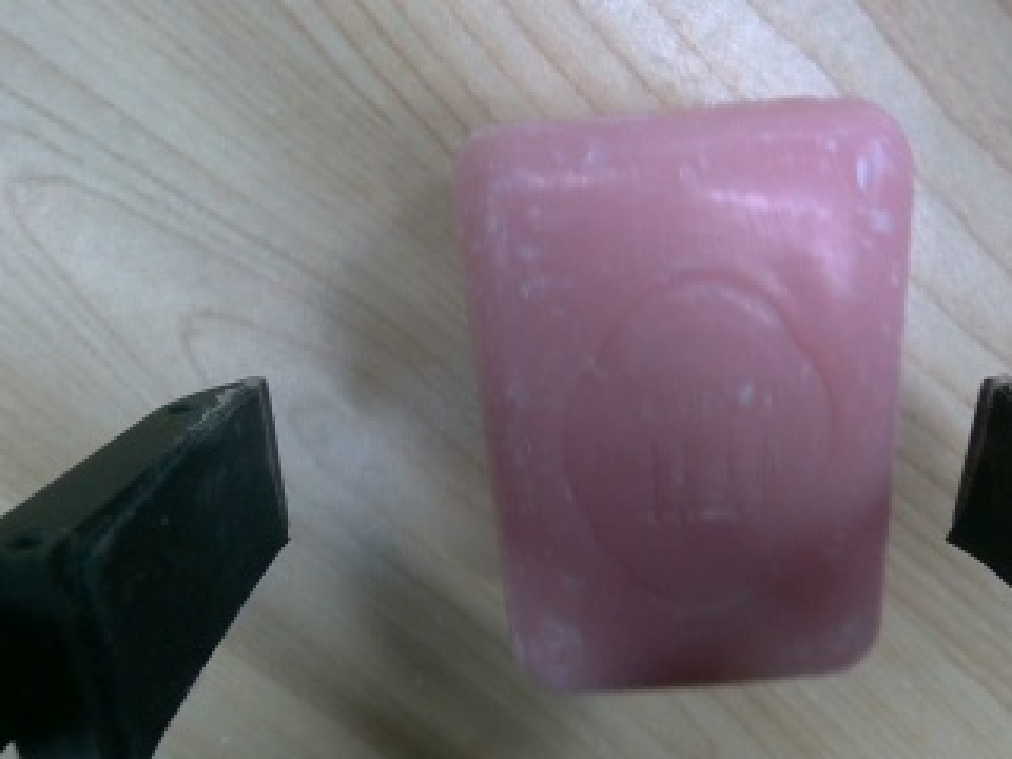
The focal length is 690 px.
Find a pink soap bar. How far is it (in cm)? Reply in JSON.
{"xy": [687, 387], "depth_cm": 7.7}
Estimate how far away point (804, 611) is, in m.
0.087
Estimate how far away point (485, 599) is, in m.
0.121
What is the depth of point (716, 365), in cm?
7.6
